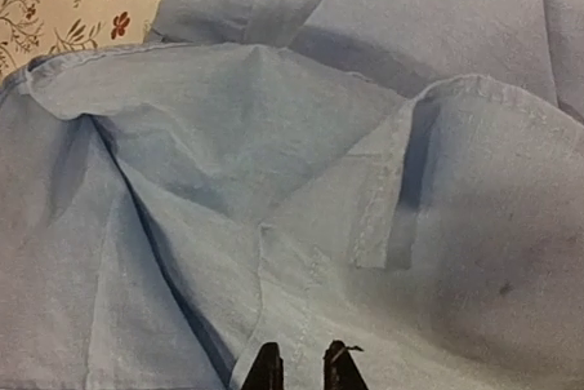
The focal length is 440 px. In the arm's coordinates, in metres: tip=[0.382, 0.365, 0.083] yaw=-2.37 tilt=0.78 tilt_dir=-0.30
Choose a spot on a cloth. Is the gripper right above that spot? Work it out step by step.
Cloth: pixel (163, 209)
Where the gripper would land: (355, 325)
Offset right in the picture ≈ -0.078 m
Offset up in the picture ≈ 0.040 m
Picture right, in the arm's axes = (cos(yaw), sin(yaw)) = (cos(-2.37), sin(-2.37)) = (-0.717, -0.697)
Picture up, in the arm's axes = (-sin(yaw), cos(yaw)) = (0.697, -0.717)
Move = offset right × picture right + offset up × picture up = -0.078 × (-0.717, -0.697) + 0.040 × (0.697, -0.717) = (0.084, 0.026) m
Target = tip + move = (0.382, 0.365) + (0.084, 0.026) = (0.466, 0.391) m
Length of the move = √(0.084² + 0.026²) = 0.088 m
Lined up (within 0.02 m)? 0.088 ≥ 0.02, so no
